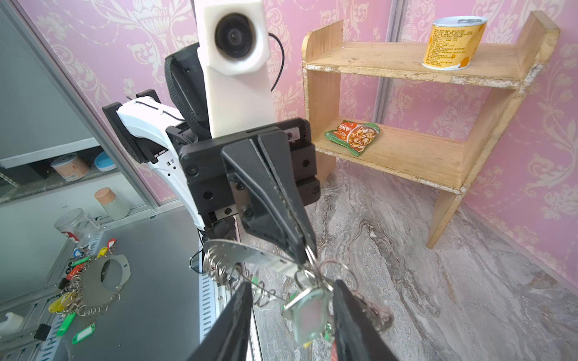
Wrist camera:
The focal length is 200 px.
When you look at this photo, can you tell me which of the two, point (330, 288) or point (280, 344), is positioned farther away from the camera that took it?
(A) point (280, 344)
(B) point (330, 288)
(A)
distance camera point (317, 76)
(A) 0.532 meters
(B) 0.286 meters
(A)
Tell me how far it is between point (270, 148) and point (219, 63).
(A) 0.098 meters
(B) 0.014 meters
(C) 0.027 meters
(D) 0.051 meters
(D)
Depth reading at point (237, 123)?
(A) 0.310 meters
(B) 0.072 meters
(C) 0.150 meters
(C)
